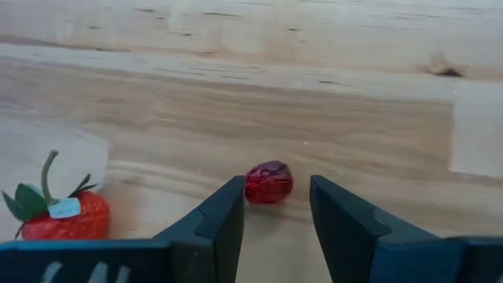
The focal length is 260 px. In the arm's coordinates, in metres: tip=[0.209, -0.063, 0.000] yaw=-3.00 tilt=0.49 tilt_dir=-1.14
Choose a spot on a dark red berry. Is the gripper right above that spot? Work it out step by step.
Dark red berry: pixel (269, 182)
Spot straight below the gripper: (281, 186)
Error right in the picture ≈ -0.006 m
Error up in the picture ≈ 0.002 m
Picture right, in the arm's axes = (cos(yaw), sin(yaw)) = (cos(-3.00), sin(-3.00)) = (-0.990, -0.141)
Picture up, in the arm's axes = (-sin(yaw), cos(yaw)) = (0.141, -0.990)
Move = error right × picture right + error up × picture up = -0.006 × (-0.990, -0.141) + 0.002 × (0.141, -0.990) = (0.006, -0.001) m
Goal = tip + move = (0.209, -0.063) + (0.006, -0.001) = (0.215, -0.064) m
Length of the move = √(0.006² + (-0.001)²) = 0.006 m
Lined up (within 0.02 m)? 0.006 < 0.02, so yes
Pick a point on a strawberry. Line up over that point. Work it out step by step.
Strawberry: pixel (59, 216)
Spot straight below the gripper: (281, 186)
Error right in the picture ≈ -0.090 m
Error up in the picture ≈ -0.012 m
Picture right, in the arm's axes = (cos(yaw), sin(yaw)) = (cos(-3.00), sin(-3.00)) = (-0.990, -0.141)
Picture up, in the arm's axes = (-sin(yaw), cos(yaw)) = (0.141, -0.990)
Move = error right × picture right + error up × picture up = -0.090 × (-0.990, -0.141) + (-0.012) × (0.141, -0.990) = (0.087, 0.025) m
Goal = tip + move = (0.209, -0.063) + (0.087, 0.025) = (0.296, -0.038) m
Length of the move = √(0.087² + 0.025²) = 0.091 m
Already lined up (within 0.02 m)? 0.091 ≥ 0.02, so no
